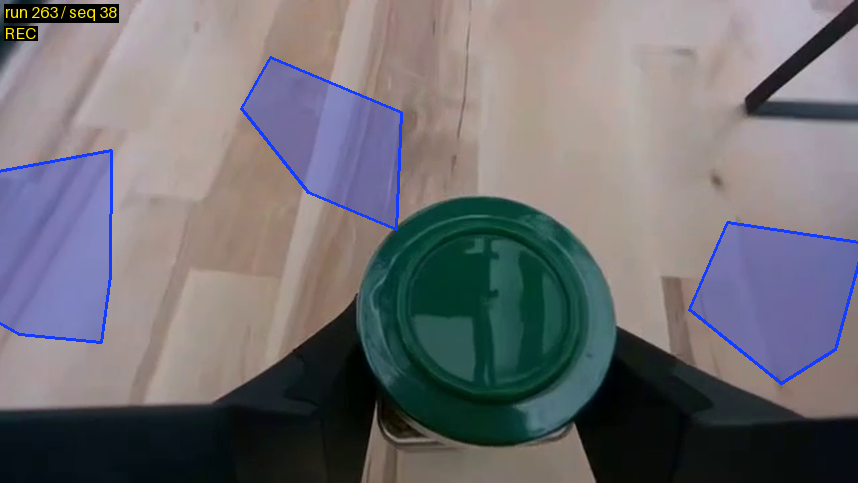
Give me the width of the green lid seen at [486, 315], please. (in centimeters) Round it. 4 centimetres
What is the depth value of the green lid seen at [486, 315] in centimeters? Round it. 7 centimetres
